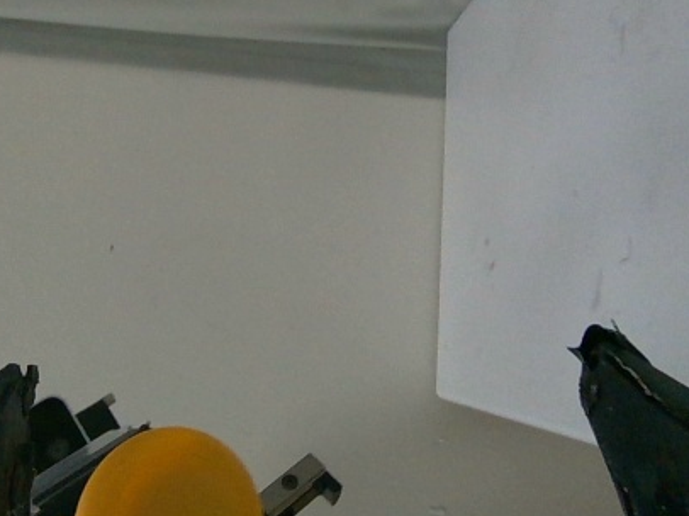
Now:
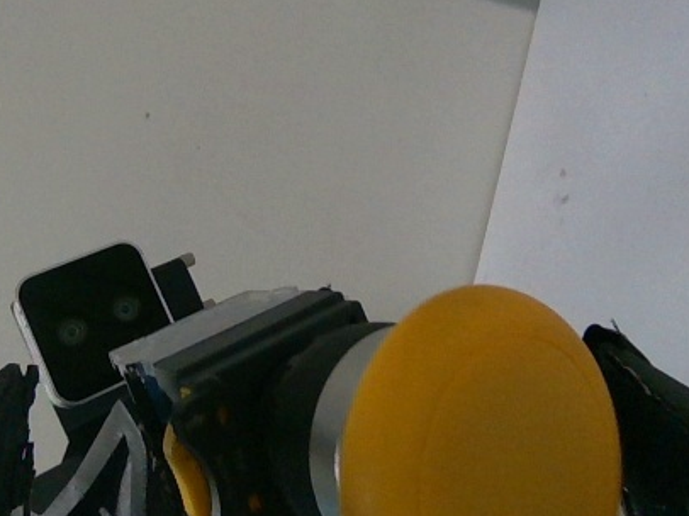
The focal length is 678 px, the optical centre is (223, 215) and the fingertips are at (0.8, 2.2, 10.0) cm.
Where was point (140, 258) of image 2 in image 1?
[66, 409]
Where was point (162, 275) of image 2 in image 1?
[87, 416]
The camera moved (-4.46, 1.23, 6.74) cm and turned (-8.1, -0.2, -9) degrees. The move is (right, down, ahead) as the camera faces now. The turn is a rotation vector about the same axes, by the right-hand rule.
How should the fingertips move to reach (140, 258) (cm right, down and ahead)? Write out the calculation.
Match in image 1: (66, 409)
Lens distortion: small
Without the rotation = (66, 409) rotated by (8.1, 0.2, 9) degrees = (52, 283)
Shift in x = 52 - 140 = -88 px
Pixels from centre = 52 - 223 = -171 px
Depth = (focal length · move right - pixels from centre · move ahead) / shift = (678 · (-4.46) - (-171) · 6.74) / (-88) = (-3023.88 - (-1152.54)) / (-88) = -1871.34 / (-88) = 21.3 cm
Right of the camera = (x - centre x) · depth / focal length = (140 - 223) · 21.3 / 678 = -2.6 cm
Down from the camera = (y - centre y) · depth / focal length = (258 - 215) · 21.3 / 678 = 1.4 cm
From the fingertips = (right, down, depth) - fingertips = (-2.6, 1.4, 21.3) - (0.8, 2.2, 10.0) = (-3.4, -0.8, 11.3) cm
Between the fingers? no
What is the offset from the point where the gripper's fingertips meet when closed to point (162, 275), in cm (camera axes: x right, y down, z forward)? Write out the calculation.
Match in image 1: (87, 416)
Lens distortion: small
Without the rotation = (87, 416) rotated by (8.1, 0.2, 9) degrees = (72, 293)
Shift in x = 72 - 162 = -90 px
Pixels from centre = 72 - 223 = -151 px
Depth = (focal length · move right - pixels from centre · move ahead) / shift = (678 · (-4.46) - (-151) · 6.74) / (-90) = (-3023.88 - (-1017.74)) / (-90) = -2006.14 / (-90) = 22.3 cm
Right of the camera = (x - centre x) · depth / focal length = (162 - 223) · 22.3 / 678 = -2.0 cm
Down from the camera = (y - centre y) · depth / focal length = (275 - 215) · 22.3 / 678 = 2.0 cm
From the fingertips = (right, down, depth) - fingertips = (-2.0, 2.0, 22.3) - (0.8, 2.2, 10.0) = (-2.8, -0.2, 12.3) cm
Between the fingers? no
